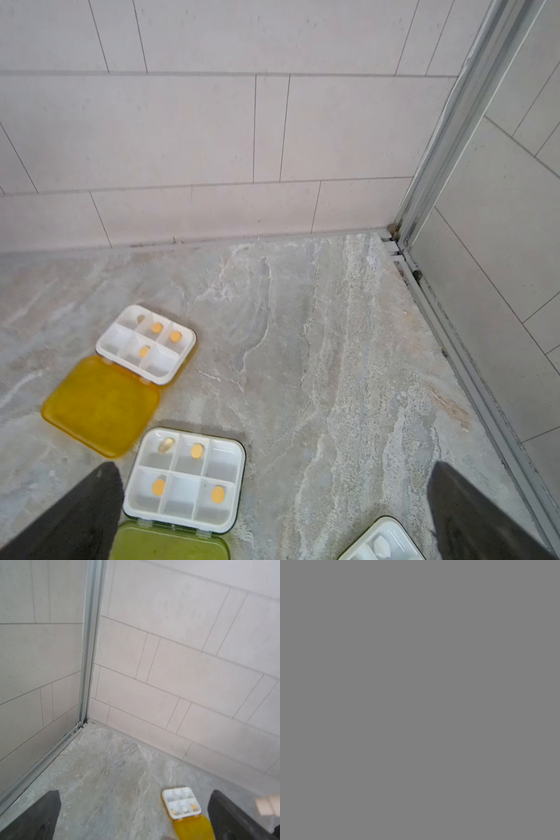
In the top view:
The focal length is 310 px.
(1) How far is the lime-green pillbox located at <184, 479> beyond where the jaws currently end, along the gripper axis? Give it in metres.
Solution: 0.12
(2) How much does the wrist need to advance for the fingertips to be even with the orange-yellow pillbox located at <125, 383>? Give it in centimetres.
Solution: 19
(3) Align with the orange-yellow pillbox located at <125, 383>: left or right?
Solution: left
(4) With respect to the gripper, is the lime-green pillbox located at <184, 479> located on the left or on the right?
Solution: left
